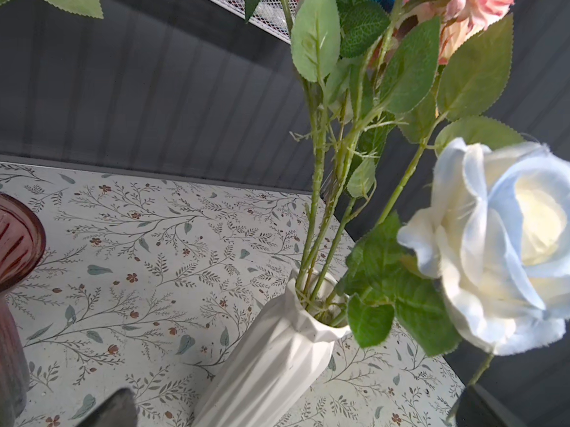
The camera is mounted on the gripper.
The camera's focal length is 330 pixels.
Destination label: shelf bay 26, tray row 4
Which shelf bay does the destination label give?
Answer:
The label gives shelf bay 26.
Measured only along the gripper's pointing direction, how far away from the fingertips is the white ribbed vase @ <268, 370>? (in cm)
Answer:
Approx. 14.1 cm
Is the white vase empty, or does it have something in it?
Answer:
It has green flower stems in it.
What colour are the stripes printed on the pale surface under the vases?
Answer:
The surface isn't striped; it is printed with a pattern of leaves, sprigs and small flowers.
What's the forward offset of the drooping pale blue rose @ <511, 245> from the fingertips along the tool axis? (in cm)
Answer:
Approx. 3.4 cm
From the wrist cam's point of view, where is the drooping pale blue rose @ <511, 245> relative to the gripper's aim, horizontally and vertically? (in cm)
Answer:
Right 7.5 cm, then up 3.0 cm
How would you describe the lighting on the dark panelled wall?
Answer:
Dim and soft
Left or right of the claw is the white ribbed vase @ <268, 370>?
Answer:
Left
